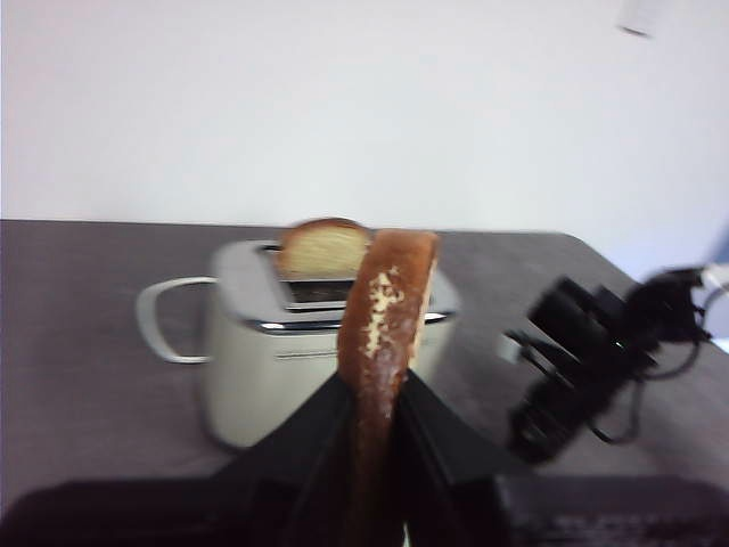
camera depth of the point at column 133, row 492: 0.056 metres
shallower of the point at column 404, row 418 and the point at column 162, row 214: The point at column 404, row 418
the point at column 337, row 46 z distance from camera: 0.854 metres
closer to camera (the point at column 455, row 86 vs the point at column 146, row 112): The point at column 146, row 112
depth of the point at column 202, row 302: 0.736 metres
